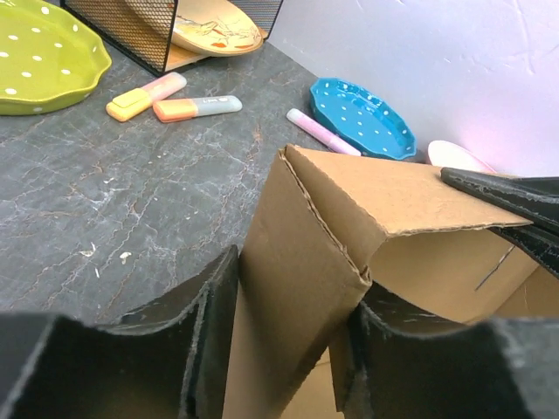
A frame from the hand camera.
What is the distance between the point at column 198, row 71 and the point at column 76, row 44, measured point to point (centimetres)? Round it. 15 cm
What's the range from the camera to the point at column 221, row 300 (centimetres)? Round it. 10 cm
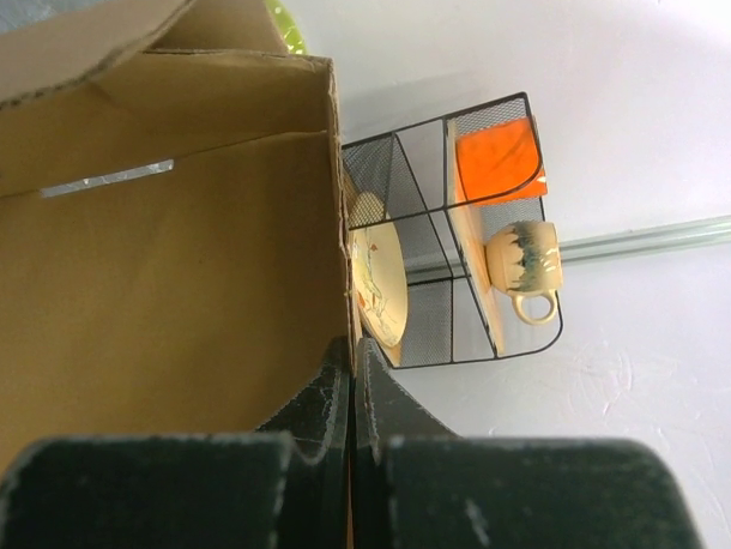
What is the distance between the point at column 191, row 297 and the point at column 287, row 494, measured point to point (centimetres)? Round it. 15 cm
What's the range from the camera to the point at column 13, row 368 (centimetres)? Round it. 17 cm
